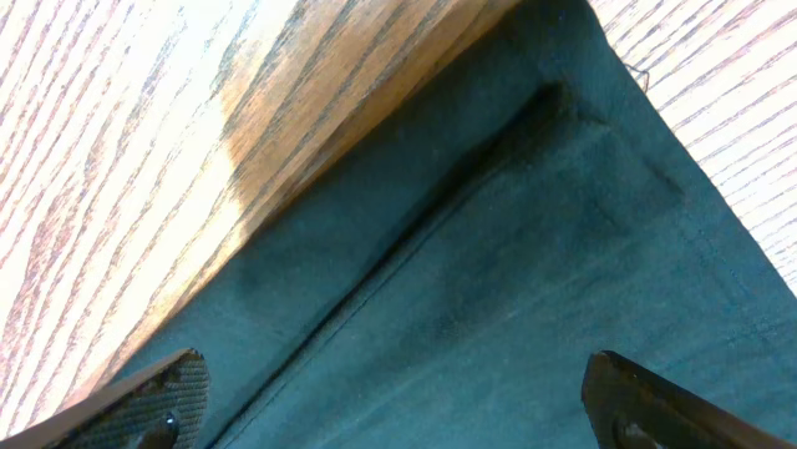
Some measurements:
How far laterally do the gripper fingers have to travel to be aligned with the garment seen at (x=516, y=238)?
Close to 4.6 centimetres to the right.
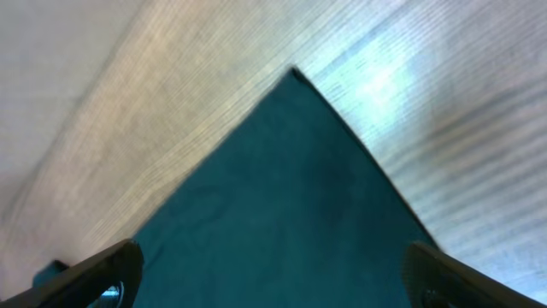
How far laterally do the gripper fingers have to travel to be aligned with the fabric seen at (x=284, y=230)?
Close to 1.1 centimetres to the right.
